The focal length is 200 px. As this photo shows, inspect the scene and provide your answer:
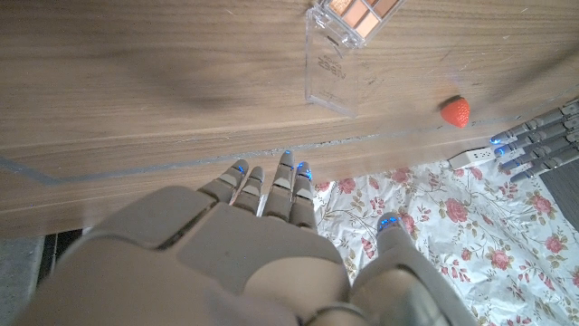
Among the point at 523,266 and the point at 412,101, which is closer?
the point at 412,101

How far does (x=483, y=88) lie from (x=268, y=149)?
15.86 inches

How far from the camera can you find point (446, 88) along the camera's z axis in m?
0.334

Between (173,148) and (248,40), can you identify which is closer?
(248,40)

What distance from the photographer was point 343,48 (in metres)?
0.212

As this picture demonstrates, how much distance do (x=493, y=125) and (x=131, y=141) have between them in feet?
2.735

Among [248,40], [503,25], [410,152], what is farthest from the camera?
[410,152]

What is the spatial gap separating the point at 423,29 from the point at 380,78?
0.064 meters

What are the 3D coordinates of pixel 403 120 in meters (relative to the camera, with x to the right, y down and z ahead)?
(0.221, -0.090, 0.403)

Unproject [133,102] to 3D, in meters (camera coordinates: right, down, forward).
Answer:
(-0.165, -0.064, 0.210)

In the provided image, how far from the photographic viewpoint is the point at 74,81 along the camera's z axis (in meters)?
0.176

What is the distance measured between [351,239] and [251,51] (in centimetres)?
55.6

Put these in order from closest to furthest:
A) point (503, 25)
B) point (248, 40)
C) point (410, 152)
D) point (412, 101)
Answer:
point (248, 40) → point (503, 25) → point (412, 101) → point (410, 152)

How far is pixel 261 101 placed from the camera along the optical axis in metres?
0.255

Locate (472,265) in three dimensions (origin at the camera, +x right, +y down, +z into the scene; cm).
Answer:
(55.1, 27.1, 62.0)

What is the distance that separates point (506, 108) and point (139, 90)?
71.0cm

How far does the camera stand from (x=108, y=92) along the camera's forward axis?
19.4 centimetres

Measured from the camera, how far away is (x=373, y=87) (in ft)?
0.934

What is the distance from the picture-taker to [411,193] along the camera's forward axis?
69.6cm

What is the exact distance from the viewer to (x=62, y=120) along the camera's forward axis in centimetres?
20.9

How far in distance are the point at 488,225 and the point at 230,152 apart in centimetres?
87.0

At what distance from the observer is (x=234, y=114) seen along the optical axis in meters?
0.264

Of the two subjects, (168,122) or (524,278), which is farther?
(524,278)
